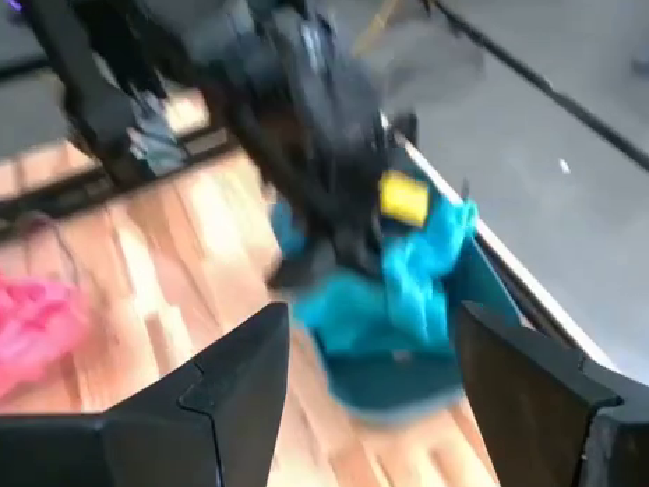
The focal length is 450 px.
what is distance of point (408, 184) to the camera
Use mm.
367 millimeters.

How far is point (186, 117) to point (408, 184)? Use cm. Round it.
55 centimeters.

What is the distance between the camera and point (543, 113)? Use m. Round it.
1.98 meters.

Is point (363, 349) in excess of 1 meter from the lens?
No.

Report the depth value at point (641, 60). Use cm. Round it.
208 centimeters.

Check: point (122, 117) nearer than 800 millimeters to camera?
Yes.

